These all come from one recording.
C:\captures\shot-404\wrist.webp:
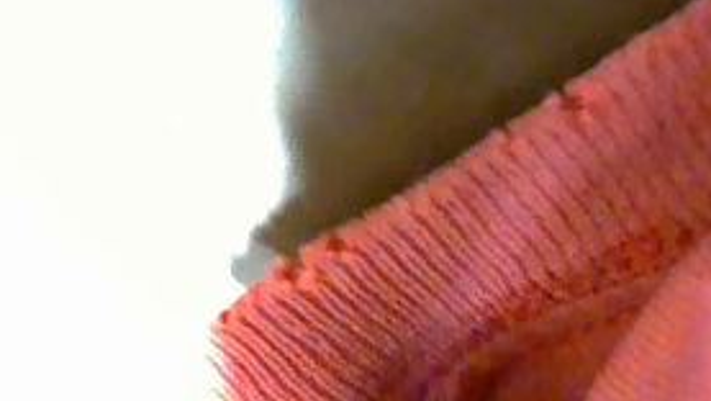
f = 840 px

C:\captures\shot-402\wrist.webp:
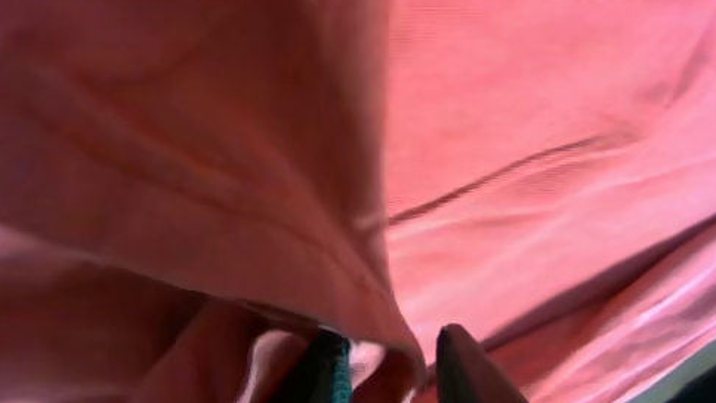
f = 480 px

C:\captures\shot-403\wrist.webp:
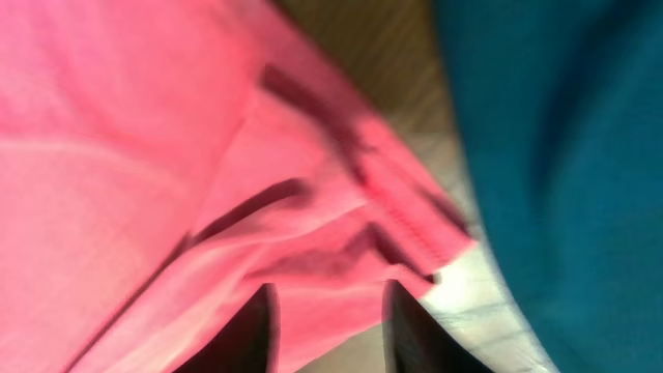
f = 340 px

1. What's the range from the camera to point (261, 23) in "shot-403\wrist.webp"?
0.151 m
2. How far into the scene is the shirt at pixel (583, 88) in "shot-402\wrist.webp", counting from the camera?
0.130 m
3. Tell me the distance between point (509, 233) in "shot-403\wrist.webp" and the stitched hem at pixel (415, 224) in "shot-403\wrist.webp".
0.039 m
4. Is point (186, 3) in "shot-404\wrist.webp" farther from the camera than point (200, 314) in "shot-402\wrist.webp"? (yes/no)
no
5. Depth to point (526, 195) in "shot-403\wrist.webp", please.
0.138 m
